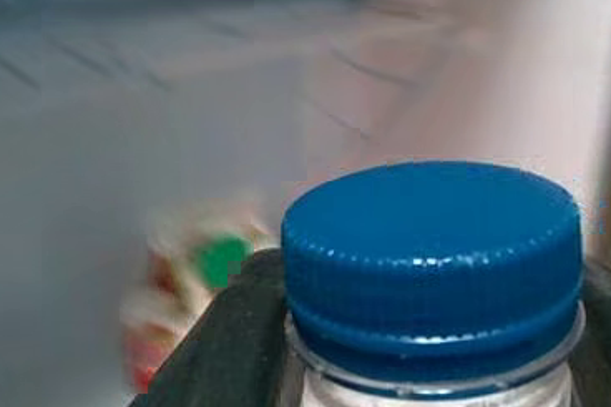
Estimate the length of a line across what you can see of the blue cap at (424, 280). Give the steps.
True size ≈ 3.0 cm
Opposite edges: (286, 280), (581, 280)
Apparent size = 581 − 286 = 295 px
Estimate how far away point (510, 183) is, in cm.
7.8
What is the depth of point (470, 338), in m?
0.061
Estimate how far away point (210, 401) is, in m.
0.064
